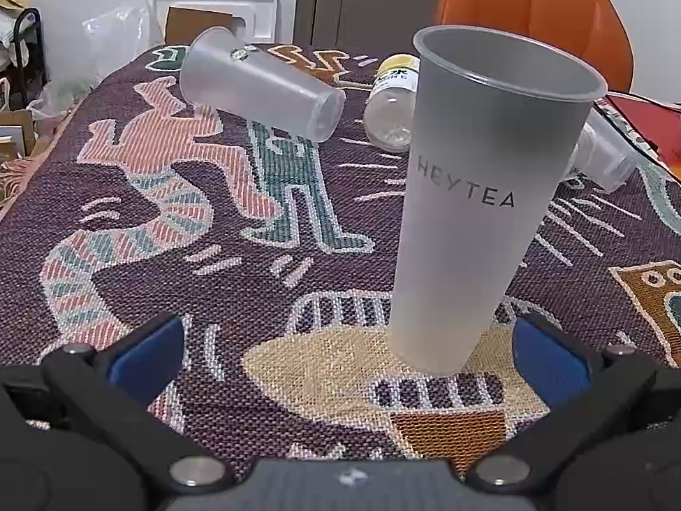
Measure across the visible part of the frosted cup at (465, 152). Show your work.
Physical span ≈ 15.3 cm
Endpoints: (391, 304), (523, 37)
Span in pixels = √((523 − 391)² + (304 − 37)²) = 298 px
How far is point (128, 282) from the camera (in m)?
0.313
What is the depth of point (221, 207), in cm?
38.7
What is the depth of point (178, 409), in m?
0.240
